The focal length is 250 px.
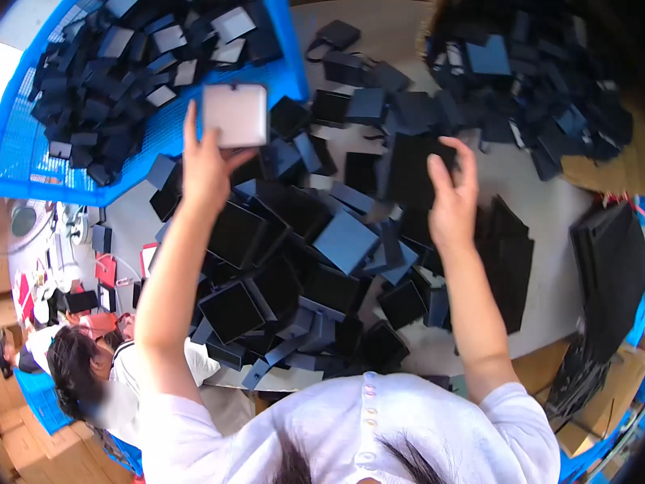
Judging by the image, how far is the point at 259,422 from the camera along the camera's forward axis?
0.21 metres

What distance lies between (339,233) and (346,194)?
91 millimetres

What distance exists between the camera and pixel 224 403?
2.066 feet

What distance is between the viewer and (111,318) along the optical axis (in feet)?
2.09

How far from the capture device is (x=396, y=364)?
0.53 metres

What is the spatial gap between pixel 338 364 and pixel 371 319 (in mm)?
140

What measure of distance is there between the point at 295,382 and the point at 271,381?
0.372ft

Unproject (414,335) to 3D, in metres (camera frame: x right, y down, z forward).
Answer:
(0.226, 0.227, 0.552)

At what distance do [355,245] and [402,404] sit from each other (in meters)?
0.27

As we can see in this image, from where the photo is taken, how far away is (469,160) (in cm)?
25.5

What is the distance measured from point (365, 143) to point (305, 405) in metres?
0.52

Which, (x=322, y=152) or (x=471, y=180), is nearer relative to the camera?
(x=471, y=180)

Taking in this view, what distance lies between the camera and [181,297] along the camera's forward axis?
270 millimetres

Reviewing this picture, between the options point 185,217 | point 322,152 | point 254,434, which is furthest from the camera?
point 322,152

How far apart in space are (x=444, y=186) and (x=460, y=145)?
0.207 feet

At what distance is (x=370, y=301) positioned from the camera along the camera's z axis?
571mm

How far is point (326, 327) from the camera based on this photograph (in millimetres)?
424

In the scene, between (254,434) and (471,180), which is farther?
(471,180)

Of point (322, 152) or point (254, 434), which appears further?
point (322, 152)

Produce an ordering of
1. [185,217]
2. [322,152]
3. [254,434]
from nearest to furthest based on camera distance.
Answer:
1. [254,434]
2. [185,217]
3. [322,152]

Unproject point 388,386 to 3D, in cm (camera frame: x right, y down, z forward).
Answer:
(8.6, 18.4, 27.3)

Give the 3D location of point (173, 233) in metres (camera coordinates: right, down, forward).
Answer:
(-0.173, -0.011, 0.253)

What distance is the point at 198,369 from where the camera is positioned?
52.6 centimetres
